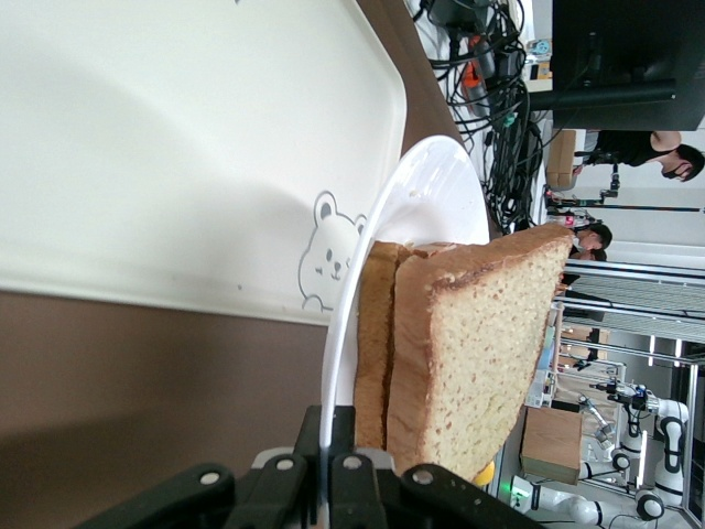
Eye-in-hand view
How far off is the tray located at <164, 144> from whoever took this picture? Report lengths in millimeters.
211 mm
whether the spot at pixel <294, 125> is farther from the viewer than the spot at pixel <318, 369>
Nope
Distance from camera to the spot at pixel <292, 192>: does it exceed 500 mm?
Nope
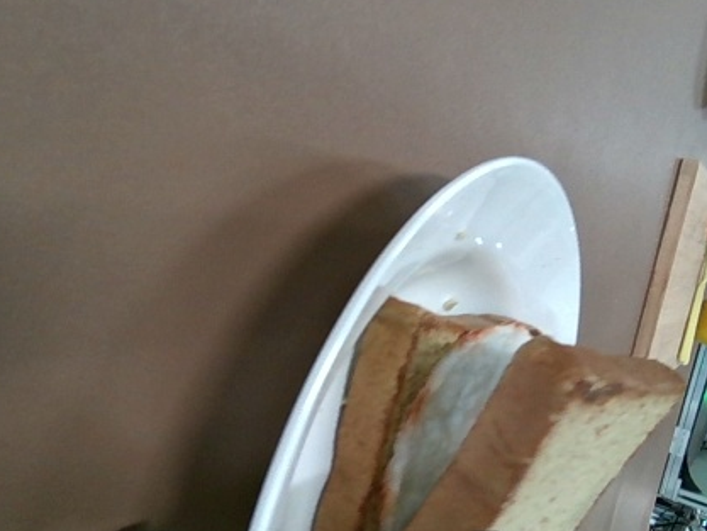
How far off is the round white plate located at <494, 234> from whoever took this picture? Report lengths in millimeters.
224 mm
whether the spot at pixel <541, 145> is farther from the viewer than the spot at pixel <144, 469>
Yep
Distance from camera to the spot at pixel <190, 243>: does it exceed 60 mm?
Yep
